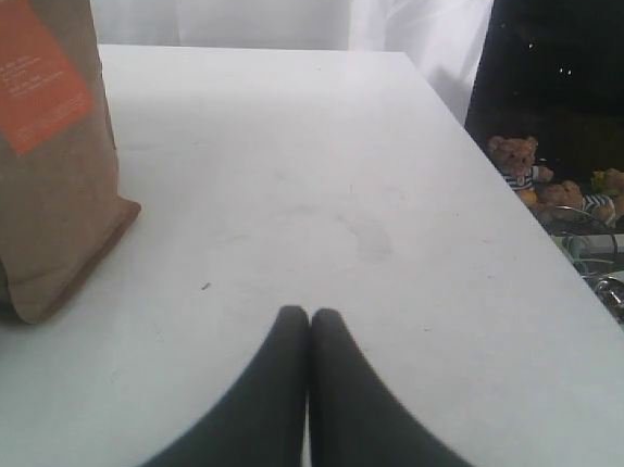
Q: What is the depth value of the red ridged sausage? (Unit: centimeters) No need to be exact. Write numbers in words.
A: Not in view
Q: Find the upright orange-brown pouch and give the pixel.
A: (40,130)
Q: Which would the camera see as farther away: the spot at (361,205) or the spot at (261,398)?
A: The spot at (361,205)
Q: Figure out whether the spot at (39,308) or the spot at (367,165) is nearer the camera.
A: The spot at (39,308)
